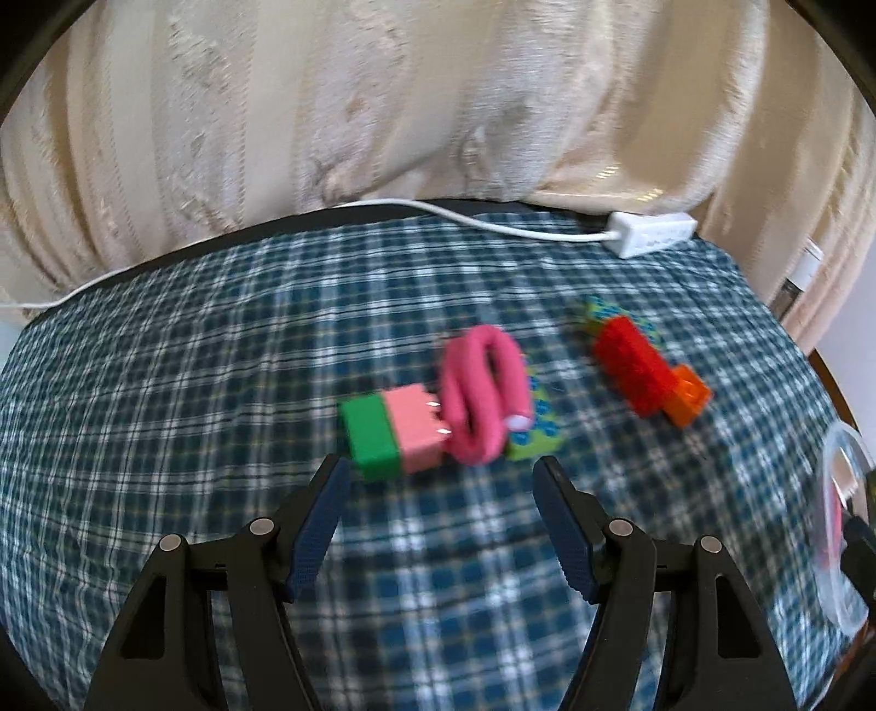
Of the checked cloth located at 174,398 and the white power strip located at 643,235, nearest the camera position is the checked cloth.
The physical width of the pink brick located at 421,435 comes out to 0.02 m.
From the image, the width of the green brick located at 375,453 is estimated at 0.02 m.
